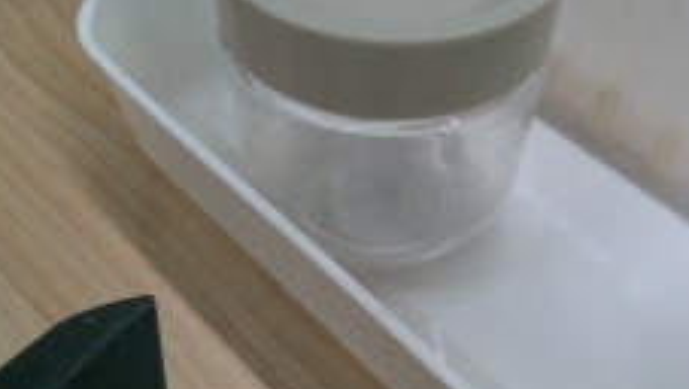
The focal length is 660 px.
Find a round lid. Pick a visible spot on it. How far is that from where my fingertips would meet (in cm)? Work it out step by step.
Where the fingertips would meet: at (460, 323), depth ≈ 11.2 cm
Round lid: at (383, 16), depth ≈ 13.4 cm
Forward = object depth - fingertip depth = 13.4 - 11.2 = 2.2 cm
Right of the fingertips ≈ -1.4 cm
Down from the fingertips ≈ -6.1 cm
Total distance = √(forward² + right² + down²) = √(2.2² + (-1.4)² + (-6.1)²) = 6.6 cm
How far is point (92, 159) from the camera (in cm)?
22.3
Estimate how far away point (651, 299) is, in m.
0.201
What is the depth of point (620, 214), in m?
0.219
